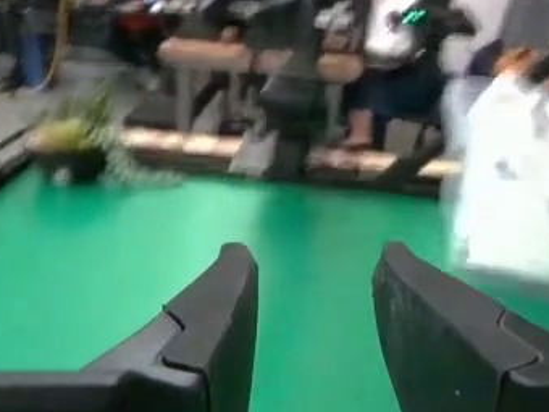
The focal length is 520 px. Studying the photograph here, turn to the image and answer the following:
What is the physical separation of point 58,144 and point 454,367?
672 millimetres

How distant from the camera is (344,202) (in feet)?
2.30

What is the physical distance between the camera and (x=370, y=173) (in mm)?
755

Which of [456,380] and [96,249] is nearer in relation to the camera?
[456,380]

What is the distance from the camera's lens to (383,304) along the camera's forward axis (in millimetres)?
97

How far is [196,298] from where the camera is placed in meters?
0.08

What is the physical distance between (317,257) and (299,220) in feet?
0.29

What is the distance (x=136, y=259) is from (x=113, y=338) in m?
0.12

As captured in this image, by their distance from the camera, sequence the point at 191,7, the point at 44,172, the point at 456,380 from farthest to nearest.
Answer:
the point at 44,172, the point at 191,7, the point at 456,380

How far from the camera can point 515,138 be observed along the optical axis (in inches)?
20.68

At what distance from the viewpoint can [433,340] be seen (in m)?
0.08

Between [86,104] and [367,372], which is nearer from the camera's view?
[367,372]

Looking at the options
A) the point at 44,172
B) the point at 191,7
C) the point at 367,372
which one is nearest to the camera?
the point at 367,372

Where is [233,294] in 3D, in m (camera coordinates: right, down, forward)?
(-0.006, 0.013, 0.080)

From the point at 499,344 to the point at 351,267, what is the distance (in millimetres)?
493

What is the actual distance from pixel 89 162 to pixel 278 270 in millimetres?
318

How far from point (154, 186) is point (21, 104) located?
12.462 ft

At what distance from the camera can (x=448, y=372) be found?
0.07 meters

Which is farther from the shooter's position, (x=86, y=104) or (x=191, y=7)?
(x=86, y=104)

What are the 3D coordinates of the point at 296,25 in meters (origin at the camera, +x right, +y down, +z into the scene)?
(0.019, -0.157, 0.446)

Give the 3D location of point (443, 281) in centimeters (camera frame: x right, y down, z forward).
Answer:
(2.7, 1.2, 8.6)

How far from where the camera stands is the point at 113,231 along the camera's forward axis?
57.9 centimetres

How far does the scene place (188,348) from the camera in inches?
2.52
